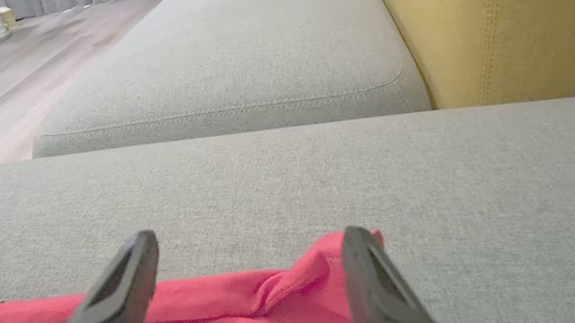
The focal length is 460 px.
Operator: Say which is more distant from the camera: the spot at [224, 50] or the spot at [293, 314].
Robot: spot at [224, 50]
Operator: What's the depth of the spot at [434, 120] in this frame? Report lengths in cm. Number only.
Robot: 39.1
Operator: Is the spot at [373, 129] less than 20 cm from the camera?
Robot: No
